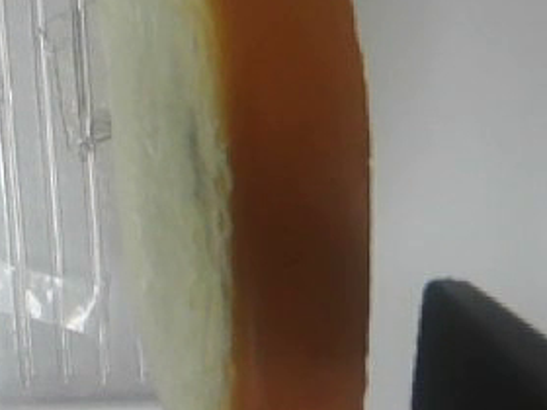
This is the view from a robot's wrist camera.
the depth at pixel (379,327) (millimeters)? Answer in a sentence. The range from the camera to pixel (379,327) is 286 mm.
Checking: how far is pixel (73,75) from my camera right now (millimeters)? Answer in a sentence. In camera coordinates, pixel (73,75) has a depth of 259 mm.
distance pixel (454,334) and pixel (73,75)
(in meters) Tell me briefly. Straight-line distance, pixel (454,334) to pixel (73,75): 0.173 m.
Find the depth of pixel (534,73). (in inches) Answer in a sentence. The distance from the camera to pixel (534,73) is 10.6 in.
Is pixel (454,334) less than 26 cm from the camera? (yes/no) Yes.
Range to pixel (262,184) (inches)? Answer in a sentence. From where the picture was taken, pixel (262,184) is about 4.5 in away.
